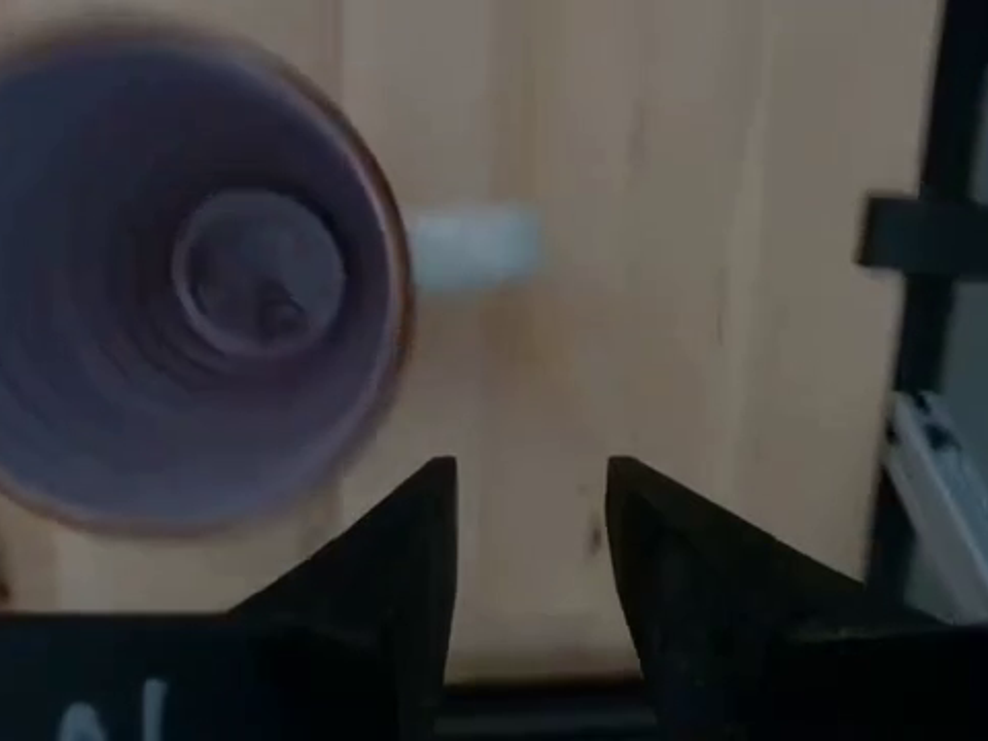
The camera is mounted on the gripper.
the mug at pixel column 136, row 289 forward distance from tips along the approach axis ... 7.6 centimetres
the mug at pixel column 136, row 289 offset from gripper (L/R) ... Left 10.1 centimetres
